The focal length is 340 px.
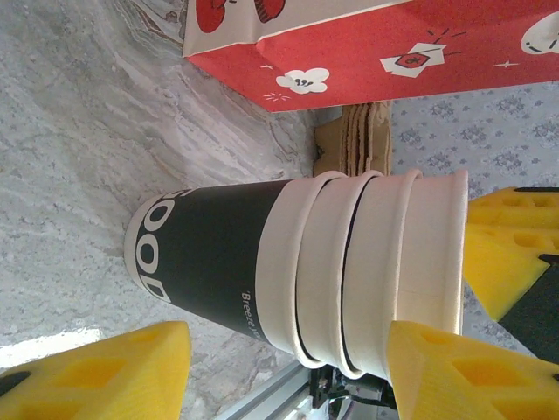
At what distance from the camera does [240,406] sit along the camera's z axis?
0.294m

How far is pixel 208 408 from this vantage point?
25.5 centimetres

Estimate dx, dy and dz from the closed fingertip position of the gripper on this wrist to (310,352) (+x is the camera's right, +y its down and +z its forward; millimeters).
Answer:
(8, 15, 27)

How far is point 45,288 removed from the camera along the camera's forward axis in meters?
0.151

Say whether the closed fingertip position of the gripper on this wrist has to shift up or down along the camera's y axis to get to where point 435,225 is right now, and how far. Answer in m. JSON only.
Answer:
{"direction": "up", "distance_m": 0.030}

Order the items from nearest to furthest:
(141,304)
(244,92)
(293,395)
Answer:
(141,304) < (244,92) < (293,395)

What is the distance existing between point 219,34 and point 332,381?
423mm

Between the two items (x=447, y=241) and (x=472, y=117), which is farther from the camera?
(x=472, y=117)

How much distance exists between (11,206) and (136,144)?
6.8 centimetres

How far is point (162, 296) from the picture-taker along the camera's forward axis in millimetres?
176

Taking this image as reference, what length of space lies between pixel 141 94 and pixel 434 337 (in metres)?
0.184

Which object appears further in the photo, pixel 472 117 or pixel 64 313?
pixel 472 117

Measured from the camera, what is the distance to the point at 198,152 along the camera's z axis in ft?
0.757

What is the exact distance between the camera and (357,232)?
11.4 centimetres

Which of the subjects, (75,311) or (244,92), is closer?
(75,311)

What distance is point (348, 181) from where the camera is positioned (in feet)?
0.436

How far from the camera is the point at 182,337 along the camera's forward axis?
0.088m

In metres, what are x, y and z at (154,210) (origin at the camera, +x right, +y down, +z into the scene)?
(-0.068, 0.000, 0.180)

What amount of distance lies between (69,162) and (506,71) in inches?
9.51

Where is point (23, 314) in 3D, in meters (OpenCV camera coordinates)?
(-0.111, 0.044, 0.144)

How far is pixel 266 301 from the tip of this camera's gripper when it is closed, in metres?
0.030

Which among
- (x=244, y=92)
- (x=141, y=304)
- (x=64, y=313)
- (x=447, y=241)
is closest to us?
(x=447, y=241)

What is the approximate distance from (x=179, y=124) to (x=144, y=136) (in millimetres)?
28

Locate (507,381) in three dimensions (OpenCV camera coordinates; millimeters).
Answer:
(42, 32, 64)

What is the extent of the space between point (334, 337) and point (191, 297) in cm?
7.3

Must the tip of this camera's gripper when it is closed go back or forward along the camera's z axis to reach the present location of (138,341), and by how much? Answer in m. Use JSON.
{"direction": "back", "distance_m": 0.017}

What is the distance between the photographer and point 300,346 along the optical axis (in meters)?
0.120
